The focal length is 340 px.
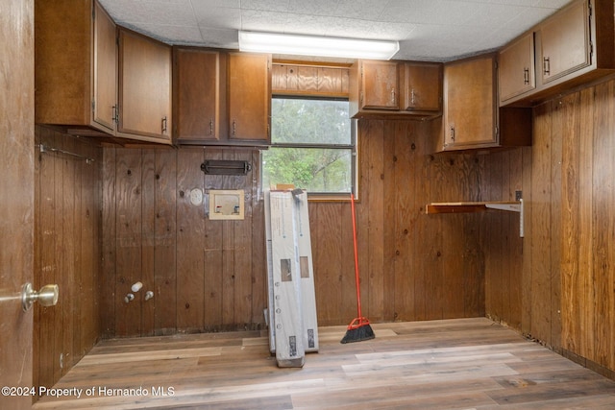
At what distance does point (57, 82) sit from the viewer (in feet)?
6.64

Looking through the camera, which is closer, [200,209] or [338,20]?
[338,20]

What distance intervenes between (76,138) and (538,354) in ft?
12.7

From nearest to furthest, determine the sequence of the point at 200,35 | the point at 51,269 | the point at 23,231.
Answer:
the point at 23,231 < the point at 51,269 < the point at 200,35

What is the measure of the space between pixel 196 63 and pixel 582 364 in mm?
3711

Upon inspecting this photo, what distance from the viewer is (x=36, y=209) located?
202 cm

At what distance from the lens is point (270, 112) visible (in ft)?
9.55

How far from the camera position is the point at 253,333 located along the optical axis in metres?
3.09

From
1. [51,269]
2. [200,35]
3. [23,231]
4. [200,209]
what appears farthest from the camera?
[200,209]

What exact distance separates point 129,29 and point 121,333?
2.48 m

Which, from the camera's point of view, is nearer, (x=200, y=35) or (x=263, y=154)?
(x=200, y=35)

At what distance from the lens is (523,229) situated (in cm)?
295

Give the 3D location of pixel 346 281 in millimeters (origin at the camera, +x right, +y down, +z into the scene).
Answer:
(375, 741, 3283)

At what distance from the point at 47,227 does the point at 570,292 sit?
144 inches

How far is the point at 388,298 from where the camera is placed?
3338mm

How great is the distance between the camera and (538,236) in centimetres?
284

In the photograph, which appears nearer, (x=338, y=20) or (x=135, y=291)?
(x=338, y=20)

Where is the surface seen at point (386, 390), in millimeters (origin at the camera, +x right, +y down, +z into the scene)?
(498, 1166, 2141)

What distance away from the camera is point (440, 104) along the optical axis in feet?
10.1

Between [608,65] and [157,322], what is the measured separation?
3.83 metres

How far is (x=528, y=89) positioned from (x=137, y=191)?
3.29m

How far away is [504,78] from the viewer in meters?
2.78

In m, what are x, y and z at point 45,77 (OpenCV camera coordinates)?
(-1.55, -0.75, 2.01)
